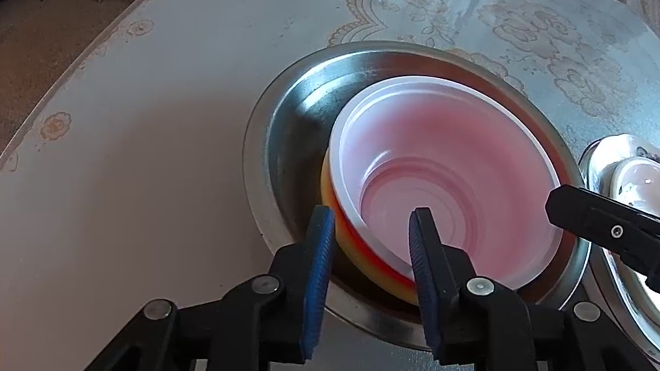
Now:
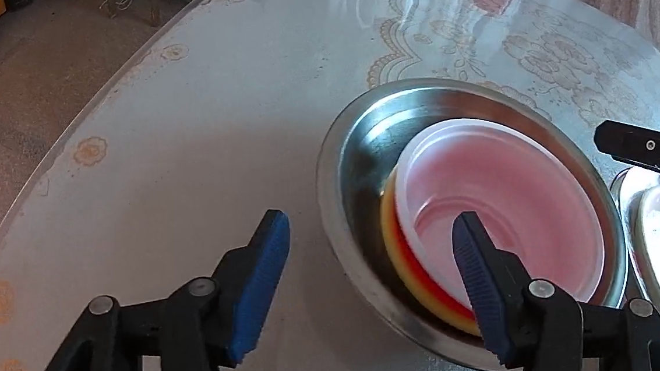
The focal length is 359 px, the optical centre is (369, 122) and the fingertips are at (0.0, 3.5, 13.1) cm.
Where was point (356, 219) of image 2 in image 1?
[292, 186]
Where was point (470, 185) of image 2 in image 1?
[420, 145]
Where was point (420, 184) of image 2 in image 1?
[361, 147]
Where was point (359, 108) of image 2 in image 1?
[298, 70]
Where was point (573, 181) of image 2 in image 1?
[535, 143]
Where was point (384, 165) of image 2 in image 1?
[327, 129]
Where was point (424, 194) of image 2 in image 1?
[368, 157]
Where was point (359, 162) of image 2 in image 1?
[299, 126]
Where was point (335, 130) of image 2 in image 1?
[269, 93]
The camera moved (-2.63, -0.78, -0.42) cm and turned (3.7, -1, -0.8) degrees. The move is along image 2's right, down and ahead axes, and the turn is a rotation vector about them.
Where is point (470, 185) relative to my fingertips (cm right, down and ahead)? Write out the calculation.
Same point in image 1: (420, 145)
Lens distortion: small
Without the rotation = (420, 145) rotated by (-3.7, 1, 0.8) degrees = (426, 169)
Shift in x = 426 − 470 = -44 px
Pixels from centre = 426 − 369 = 57 px
Depth = (focal length × move right − pixels from centre × move ahead) / shift = (359 × (-2.63) − 57 × (-0.42)) / (-44) = (-944.17 − (-23.94)) / (-44) = -920.23 / (-44) = 20.9 cm
Right of the camera ≈ 6.1 cm
Down from the camera ≈ 3.8 cm
From the fingertips = (right, down, depth) − fingertips = (6.1, 3.8, 20.9) − (0.0, 3.5, 13.1) = (6.1, 0.3, 7.8) cm
Would closing now pinch that exact spot? no
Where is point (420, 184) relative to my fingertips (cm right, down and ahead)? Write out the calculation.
Same point in image 1: (361, 147)
Lens distortion: small
Without the rotation = (361, 147) rotated by (-3.7, 1, 0.8) degrees = (367, 170)
Shift in x = 367 − 420 = -53 px
Pixels from centre = 367 − 369 = -2 px
Depth = (focal length × move right − pixels from centre × move ahead) / shift = (359 × (-2.63) − (-2) × (-0.42)) / (-53) = (-944.17 − 0.84) / (-53) = -945.01 / (-53) = 17.8 cm
Right of the camera = (x − centre x) × depth / focal length = (420 − 369) × 17.8 / 359 = 2.5 cm
Down from the camera = (y − centre y) × depth / focal length = (184 − 122) × 17.8 / 359 = 3.1 cm
From the fingertips = (right, down, depth) − fingertips = (2.5, 3.1, 17.8) − (0.0, 3.5, 13.1) = (2.5, -0.4, 4.7) cm
Would closing now pinch that exact spot? no
